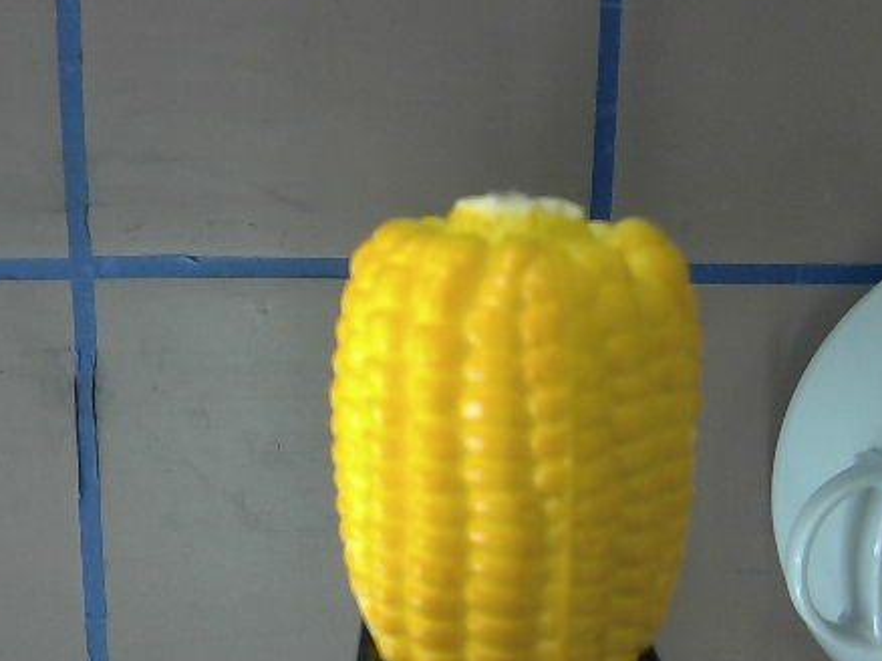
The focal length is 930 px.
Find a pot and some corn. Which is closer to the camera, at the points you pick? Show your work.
Pot: at (862, 482), depth: about 33.5 cm
Corn: at (516, 482), depth: about 11.5 cm
Compare the depths: 11.5 < 33.5
Closer to the camera: corn
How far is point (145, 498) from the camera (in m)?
0.447
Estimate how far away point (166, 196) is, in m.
0.423
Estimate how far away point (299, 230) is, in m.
0.429
